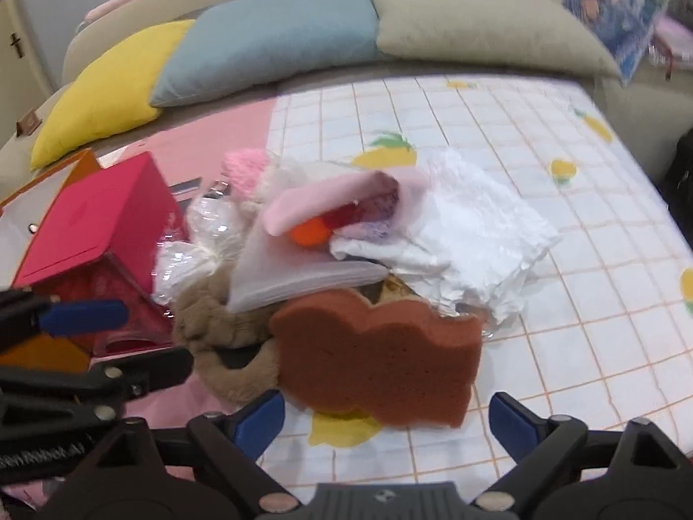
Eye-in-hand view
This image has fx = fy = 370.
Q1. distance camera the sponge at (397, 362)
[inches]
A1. Maybe 7.7 in.

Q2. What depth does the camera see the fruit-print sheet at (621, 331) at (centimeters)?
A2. Roughly 25.4 cm from the viewpoint.

